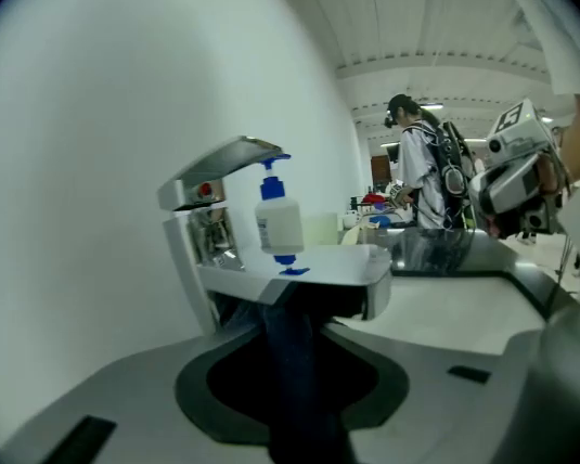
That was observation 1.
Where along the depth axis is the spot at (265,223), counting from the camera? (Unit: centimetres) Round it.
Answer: 18
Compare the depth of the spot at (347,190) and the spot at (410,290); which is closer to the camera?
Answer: spot at (410,290)
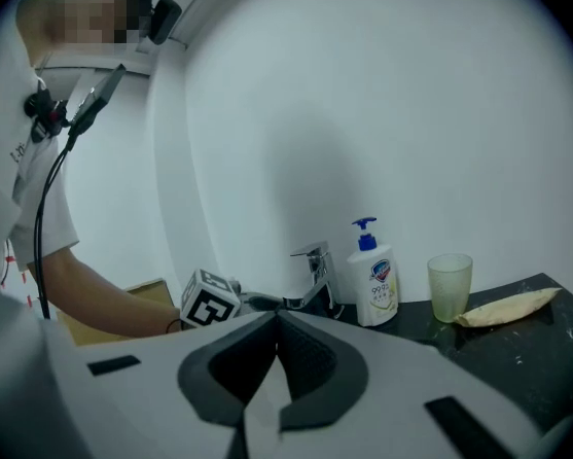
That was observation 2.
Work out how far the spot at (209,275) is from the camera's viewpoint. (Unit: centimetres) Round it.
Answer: 22
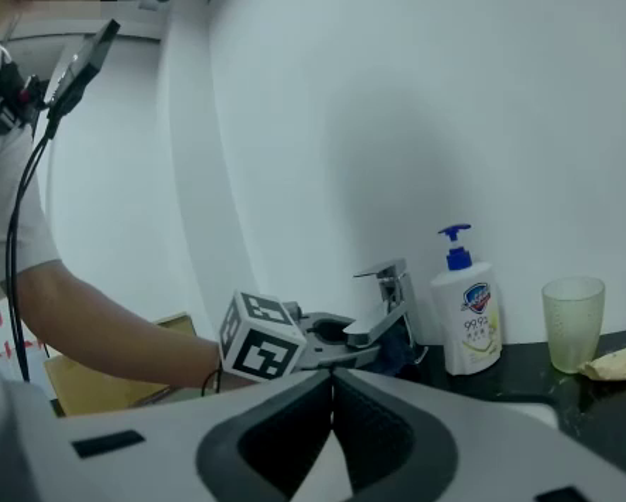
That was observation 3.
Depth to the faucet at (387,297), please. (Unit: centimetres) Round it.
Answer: 32
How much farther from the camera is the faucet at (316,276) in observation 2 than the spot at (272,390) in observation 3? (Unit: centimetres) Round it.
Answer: 24
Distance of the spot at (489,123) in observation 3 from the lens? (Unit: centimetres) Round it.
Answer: 24
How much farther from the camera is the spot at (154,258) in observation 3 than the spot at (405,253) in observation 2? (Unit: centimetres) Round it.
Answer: 60
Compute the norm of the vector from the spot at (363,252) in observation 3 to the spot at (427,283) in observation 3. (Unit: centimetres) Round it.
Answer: 14
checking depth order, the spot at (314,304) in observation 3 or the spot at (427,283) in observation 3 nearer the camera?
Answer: spot at (427,283) in observation 3
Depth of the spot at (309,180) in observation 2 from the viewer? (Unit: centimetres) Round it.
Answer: 40
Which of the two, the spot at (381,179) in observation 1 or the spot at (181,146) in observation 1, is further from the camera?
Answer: spot at (381,179) in observation 1
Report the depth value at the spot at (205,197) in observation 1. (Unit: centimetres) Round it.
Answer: 11
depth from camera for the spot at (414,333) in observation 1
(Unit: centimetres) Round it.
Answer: 14
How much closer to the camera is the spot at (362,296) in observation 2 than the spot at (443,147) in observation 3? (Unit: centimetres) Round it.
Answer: 4
